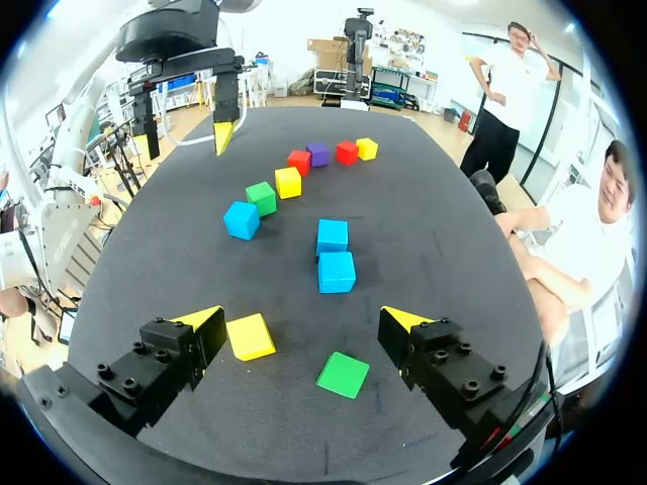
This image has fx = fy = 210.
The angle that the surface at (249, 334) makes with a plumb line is 89 deg.
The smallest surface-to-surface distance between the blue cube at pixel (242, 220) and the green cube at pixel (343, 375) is 15.3 cm.
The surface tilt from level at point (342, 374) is 0 deg.
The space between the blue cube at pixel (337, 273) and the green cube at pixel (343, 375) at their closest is 6.4 cm.
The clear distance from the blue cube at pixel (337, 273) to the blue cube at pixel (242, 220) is 8.6 cm.
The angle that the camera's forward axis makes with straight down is 38 deg.
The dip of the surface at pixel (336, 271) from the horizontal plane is 3 deg.
